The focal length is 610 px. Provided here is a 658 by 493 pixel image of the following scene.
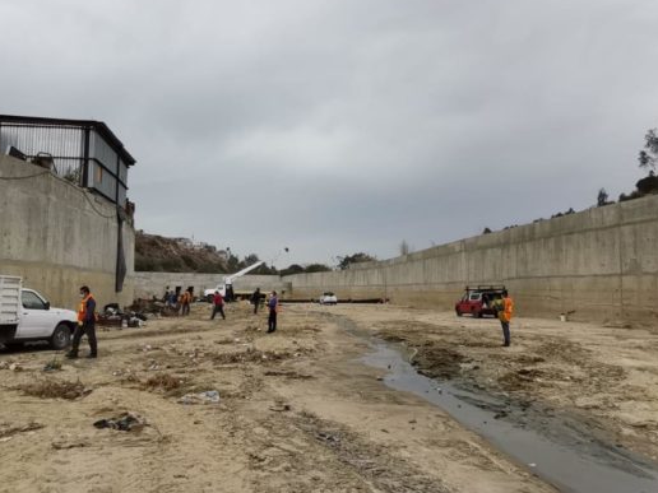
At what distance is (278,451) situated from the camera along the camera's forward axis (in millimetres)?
7380

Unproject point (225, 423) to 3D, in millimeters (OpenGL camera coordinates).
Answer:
(-1485, -2517, -8737)

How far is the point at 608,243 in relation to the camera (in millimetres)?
33143

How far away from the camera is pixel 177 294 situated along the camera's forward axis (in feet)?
145

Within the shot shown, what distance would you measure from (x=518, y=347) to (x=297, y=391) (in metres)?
10.8

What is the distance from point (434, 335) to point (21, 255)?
17.0m

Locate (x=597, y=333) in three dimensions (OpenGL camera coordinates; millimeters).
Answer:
(11522, -3701, -26960)

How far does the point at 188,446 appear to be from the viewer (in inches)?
290

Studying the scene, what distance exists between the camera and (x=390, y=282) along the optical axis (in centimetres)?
7414

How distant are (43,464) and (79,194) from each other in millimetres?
25592

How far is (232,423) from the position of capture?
874 cm

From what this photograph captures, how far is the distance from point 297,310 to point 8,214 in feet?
117

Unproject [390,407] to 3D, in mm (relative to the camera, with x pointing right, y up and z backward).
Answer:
(1082, -2828, -10965)

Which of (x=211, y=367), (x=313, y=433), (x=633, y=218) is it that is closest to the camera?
(x=313, y=433)

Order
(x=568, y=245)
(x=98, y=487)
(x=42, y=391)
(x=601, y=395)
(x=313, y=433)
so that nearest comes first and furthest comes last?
(x=98, y=487) → (x=313, y=433) → (x=42, y=391) → (x=601, y=395) → (x=568, y=245)

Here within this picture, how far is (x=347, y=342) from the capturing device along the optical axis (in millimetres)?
24234

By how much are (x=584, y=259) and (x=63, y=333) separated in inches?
1129

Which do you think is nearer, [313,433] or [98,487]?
[98,487]

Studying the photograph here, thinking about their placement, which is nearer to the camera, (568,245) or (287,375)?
(287,375)

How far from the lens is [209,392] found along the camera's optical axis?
1086cm

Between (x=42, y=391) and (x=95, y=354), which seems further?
(x=95, y=354)

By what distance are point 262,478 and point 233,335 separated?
1753cm

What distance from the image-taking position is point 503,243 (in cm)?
4770
